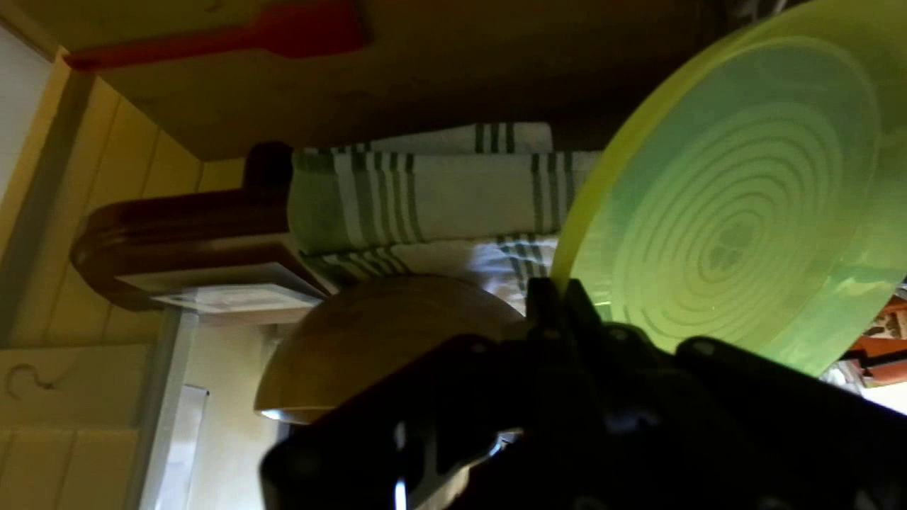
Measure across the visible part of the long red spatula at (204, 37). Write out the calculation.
True size ≈ 22.5 cm
Edge pixels: (110, 45), (367, 24)
Size in the image = √((367 − 110)² + (45 − 24)²) = 258 px
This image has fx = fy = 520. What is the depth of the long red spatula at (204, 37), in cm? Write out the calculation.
Distance = focal length × true size ÷ size in the image = 520 × 22.5 ÷ 258 = 45.3 cm
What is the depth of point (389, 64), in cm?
46.3
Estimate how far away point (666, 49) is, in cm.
44.0
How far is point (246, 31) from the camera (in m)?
0.422
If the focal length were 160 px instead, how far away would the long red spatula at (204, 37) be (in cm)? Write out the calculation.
Distance = focal length × true size ÷ size in the image = 160 × 22.5 ÷ 258 = 14.0 cm
